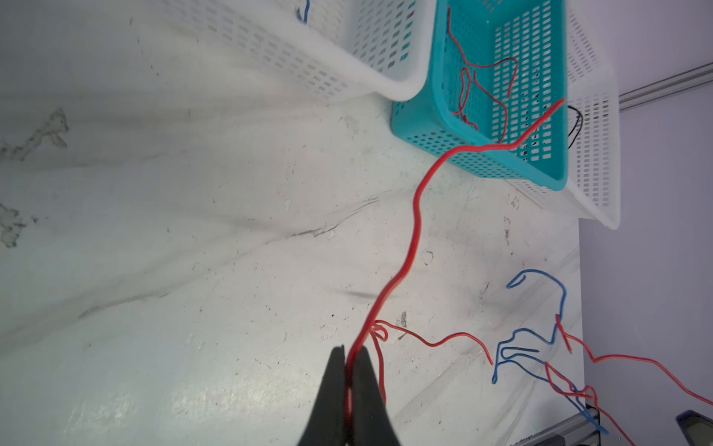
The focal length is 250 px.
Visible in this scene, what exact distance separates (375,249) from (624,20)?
65.6 centimetres

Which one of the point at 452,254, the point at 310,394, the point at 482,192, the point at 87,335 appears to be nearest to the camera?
the point at 87,335

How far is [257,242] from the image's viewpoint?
231mm

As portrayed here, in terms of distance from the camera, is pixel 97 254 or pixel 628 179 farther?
pixel 628 179

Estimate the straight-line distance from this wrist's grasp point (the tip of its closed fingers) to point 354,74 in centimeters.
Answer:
16.4

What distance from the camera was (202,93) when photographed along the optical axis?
217 mm

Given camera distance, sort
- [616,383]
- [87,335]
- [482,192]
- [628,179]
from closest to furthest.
[87,335] → [482,192] → [616,383] → [628,179]

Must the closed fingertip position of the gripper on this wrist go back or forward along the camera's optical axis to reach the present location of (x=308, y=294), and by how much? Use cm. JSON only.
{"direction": "forward", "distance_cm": 15.8}

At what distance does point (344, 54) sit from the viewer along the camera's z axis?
166 millimetres

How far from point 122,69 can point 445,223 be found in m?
0.38

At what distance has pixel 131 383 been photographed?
179 millimetres

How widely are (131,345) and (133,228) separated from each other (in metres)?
0.08

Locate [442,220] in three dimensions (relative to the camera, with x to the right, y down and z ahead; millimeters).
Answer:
(135, 1, 367)

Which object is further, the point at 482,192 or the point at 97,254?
the point at 482,192

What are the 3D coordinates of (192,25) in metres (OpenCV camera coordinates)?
(-0.129, -0.148, 0.205)

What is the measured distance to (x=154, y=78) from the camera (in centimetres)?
20.0

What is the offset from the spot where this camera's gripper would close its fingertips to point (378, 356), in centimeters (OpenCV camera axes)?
(3.4, 9.7, 19.6)

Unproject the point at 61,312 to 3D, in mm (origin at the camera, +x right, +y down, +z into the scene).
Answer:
(-189, 57, 164)

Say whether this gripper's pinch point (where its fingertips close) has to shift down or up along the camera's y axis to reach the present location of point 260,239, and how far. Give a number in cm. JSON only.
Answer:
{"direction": "up", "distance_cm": 3.4}

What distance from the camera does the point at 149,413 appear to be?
7.19 inches

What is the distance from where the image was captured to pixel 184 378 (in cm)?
19.5

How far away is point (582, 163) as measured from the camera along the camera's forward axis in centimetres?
53.4

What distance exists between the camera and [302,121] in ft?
0.86

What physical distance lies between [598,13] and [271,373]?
773 millimetres

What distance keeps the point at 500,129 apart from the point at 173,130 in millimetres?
443

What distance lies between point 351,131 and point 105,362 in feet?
0.92

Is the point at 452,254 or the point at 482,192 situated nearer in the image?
the point at 452,254
